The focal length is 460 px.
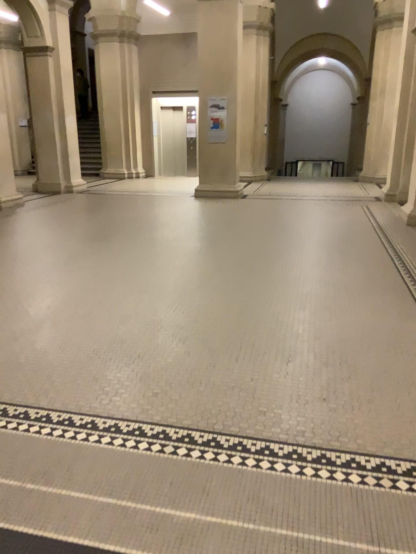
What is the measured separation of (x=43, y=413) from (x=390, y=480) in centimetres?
168

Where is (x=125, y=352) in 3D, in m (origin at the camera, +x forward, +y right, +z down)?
(3.00, -0.53, 0.54)

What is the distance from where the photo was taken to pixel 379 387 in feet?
8.52

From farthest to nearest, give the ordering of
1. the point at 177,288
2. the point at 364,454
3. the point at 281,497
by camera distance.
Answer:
the point at 177,288, the point at 364,454, the point at 281,497

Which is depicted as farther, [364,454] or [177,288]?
[177,288]

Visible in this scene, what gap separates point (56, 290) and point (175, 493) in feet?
8.93

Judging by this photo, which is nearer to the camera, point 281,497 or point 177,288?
point 281,497

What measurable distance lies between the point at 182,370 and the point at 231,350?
408mm

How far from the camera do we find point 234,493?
1831 millimetres

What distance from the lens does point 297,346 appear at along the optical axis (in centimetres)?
310

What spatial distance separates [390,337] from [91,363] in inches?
80.8

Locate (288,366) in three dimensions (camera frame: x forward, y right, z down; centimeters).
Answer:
(284, 50, 59)

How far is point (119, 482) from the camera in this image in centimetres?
189

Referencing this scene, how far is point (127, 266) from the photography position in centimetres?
486

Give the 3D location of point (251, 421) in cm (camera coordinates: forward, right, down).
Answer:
(229, 22, 76)

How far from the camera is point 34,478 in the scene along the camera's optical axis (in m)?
1.92

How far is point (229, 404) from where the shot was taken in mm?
2432

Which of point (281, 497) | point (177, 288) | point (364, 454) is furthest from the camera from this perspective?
point (177, 288)

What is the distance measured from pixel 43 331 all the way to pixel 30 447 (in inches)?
52.6

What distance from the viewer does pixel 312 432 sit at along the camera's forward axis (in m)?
2.20

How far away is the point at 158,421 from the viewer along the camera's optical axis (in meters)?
2.29

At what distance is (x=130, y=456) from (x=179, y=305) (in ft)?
6.08
